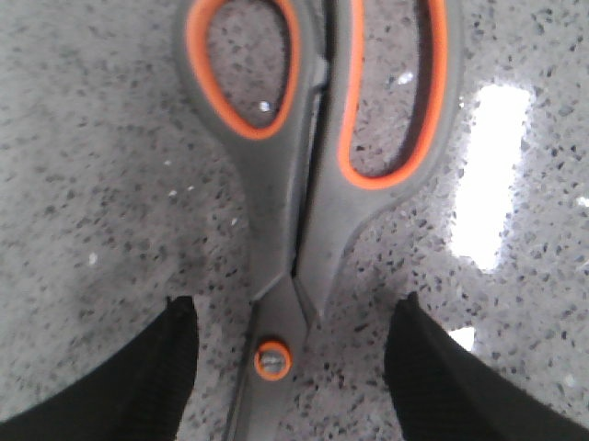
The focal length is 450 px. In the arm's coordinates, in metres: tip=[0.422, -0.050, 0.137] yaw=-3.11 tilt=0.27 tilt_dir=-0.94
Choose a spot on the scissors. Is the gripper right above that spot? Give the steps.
Scissors: at (294, 212)
Where the gripper would land: (298, 317)
Error right in the image ≈ -0.002 m
Error up in the image ≈ 0.029 m
Image right, in the arm's axes = (cos(yaw), sin(yaw)) = (cos(-3.11), sin(-3.11)) = (-1.000, -0.032)
Image up, in the arm's axes = (-sin(yaw), cos(yaw)) = (0.032, -1.000)
Move = error right * image right + error up * image up = -0.002 * (-1.000, -0.032) + 0.029 * (0.032, -1.000) = (0.003, -0.029) m
Goal = tip + move = (0.422, -0.050) + (0.003, -0.029) = (0.425, -0.079) m
Distance to move = sqrt(0.003^2 + (-0.029)^2) = 0.029 m
Lined up (within 0.02 m)? 0.029 >= 0.02, so no
